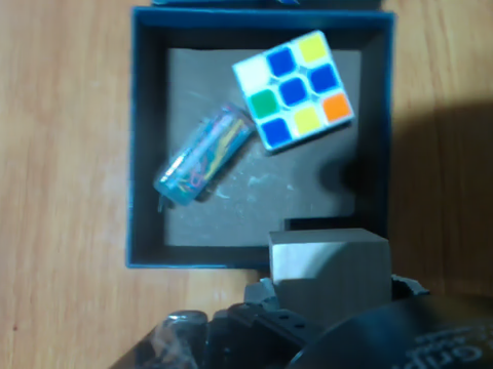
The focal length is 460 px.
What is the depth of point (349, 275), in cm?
17.2
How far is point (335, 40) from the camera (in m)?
0.302
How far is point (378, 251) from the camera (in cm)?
17.2
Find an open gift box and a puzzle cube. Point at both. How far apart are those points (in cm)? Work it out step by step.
Open gift box: pixel (148, 154), depth ≈ 29.1 cm
Puzzle cube: pixel (293, 89), depth ≈ 27.1 cm
Gap in the image plane ≈ 9.6 cm
Depth gap = 29.1 - 27.1 = 2.0 cm
Total distance = √(gap in the image plane² + depth gap²) = √(9.6² + 2.0²) = 9.8 cm
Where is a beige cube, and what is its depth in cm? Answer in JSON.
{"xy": [330, 269], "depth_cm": 17.3}
